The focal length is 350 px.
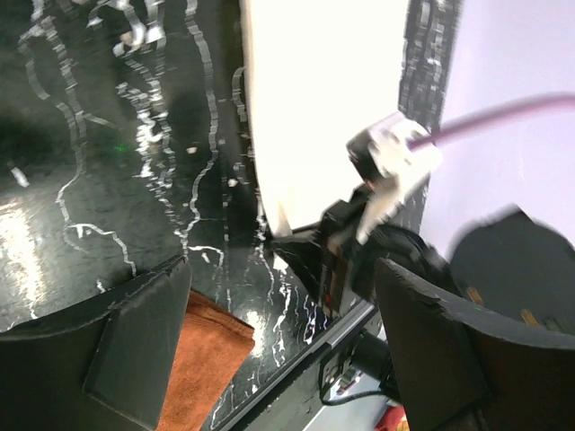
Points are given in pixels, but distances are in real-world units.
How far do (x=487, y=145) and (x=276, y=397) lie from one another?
0.566 meters

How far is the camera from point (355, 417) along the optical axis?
733 millimetres

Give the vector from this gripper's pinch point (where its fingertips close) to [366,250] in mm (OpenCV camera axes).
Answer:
(56, 3, 97)

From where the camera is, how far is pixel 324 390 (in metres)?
0.545

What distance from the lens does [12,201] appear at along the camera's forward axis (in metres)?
0.173

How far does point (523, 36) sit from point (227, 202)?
0.588m

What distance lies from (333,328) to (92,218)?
0.407m

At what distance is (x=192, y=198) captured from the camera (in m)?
0.259

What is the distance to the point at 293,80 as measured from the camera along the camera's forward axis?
0.302 metres

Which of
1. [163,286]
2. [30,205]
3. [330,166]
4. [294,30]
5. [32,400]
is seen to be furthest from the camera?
[330,166]

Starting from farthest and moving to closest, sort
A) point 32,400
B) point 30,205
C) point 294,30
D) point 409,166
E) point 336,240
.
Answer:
point 294,30, point 336,240, point 409,166, point 30,205, point 32,400

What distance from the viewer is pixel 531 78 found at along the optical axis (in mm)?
575

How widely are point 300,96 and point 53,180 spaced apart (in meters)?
0.209

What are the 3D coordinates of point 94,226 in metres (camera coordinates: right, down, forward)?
(-0.116, 0.005, 0.209)

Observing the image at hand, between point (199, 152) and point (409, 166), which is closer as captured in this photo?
point (409, 166)

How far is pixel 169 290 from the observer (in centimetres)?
12.1

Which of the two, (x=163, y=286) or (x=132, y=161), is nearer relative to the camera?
(x=163, y=286)

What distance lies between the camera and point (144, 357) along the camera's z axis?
10.1cm

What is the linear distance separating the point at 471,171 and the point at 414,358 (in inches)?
26.35

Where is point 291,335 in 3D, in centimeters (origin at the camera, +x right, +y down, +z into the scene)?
(0.3, 14.4, 43.2)

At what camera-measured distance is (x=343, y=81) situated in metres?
0.362

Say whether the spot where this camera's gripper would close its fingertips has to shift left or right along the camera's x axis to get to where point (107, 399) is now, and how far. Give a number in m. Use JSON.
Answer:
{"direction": "left", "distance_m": 0.040}

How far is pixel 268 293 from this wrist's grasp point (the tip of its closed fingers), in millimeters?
228

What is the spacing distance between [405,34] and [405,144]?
311mm

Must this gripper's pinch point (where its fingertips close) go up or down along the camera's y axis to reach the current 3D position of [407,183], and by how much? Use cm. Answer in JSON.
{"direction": "up", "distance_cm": 4.1}

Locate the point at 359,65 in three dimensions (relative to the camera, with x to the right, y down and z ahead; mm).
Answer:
(77, -167, 379)

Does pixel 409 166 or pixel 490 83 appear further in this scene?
pixel 490 83
